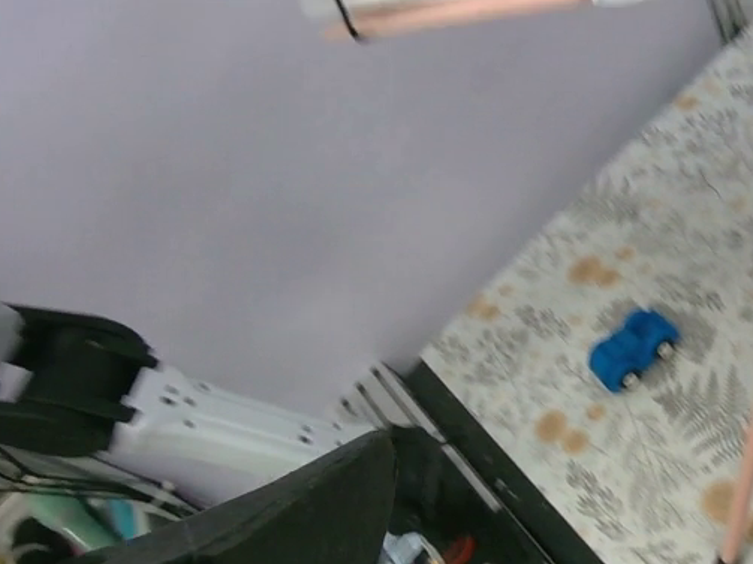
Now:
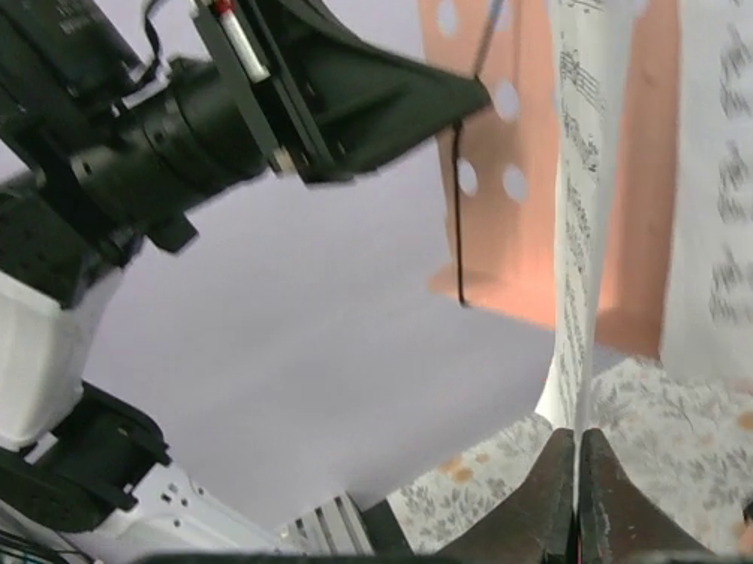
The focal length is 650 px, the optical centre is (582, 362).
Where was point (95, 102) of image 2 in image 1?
moved
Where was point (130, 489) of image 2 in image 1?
[127, 400]
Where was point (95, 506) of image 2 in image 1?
[95, 425]
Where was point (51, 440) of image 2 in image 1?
[17, 372]
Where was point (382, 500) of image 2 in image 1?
[418, 360]
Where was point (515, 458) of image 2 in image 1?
[539, 281]
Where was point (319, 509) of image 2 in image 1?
[360, 384]
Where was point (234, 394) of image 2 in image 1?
[226, 290]
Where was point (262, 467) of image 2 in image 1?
[287, 357]
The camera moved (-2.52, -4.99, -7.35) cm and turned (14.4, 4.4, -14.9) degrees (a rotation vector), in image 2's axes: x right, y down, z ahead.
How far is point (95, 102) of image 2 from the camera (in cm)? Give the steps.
Match in image 1: it moved, so can't triangulate
Estimated depth ≈ 31.5 cm
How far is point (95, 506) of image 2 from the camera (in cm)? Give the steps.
Match in image 1: (95, 425)
Lens distortion: too large to triangulate
Estimated depth ≈ 49.1 cm
